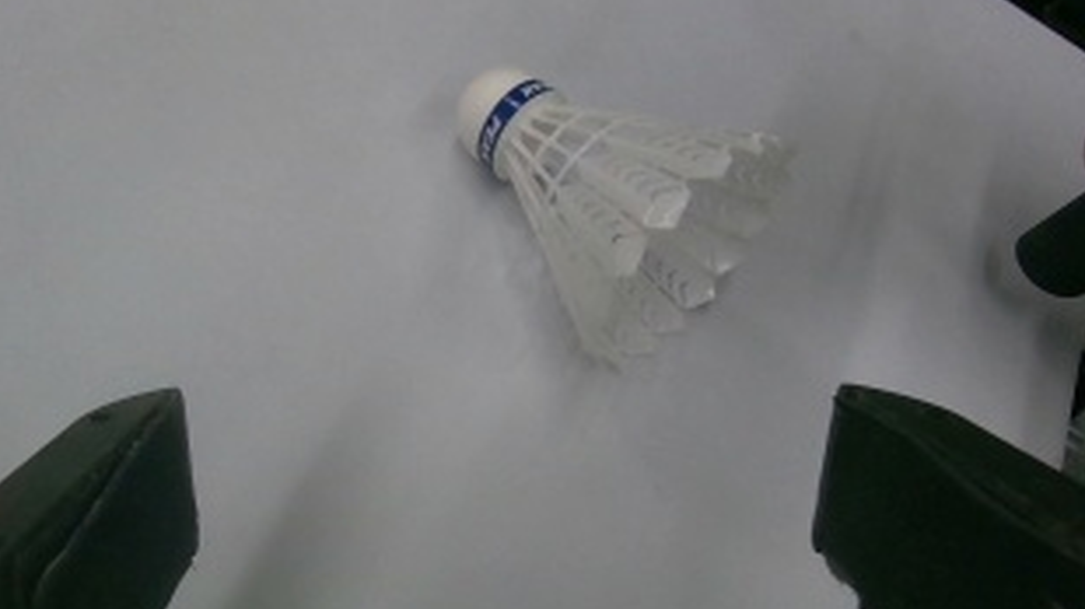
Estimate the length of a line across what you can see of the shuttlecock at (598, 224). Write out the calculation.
Actual size: about 4.7 cm
Opposite edges: (574, 321), (626, 117)
Size in pixels = sqrt((626 - 574)^2 + (321 - 117)^2) = 211 px
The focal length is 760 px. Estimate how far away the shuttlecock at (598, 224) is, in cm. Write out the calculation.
Distance = focal length * actual size / size in pixels = 760 * 4.7 / 211 = 16.9 cm
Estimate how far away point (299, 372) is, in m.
0.172
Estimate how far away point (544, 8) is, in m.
0.241
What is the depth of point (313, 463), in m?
0.165
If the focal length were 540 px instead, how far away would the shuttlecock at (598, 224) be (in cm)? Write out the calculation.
Distance = focal length * actual size / size in pixels = 540 * 4.7 / 211 = 12.0 cm
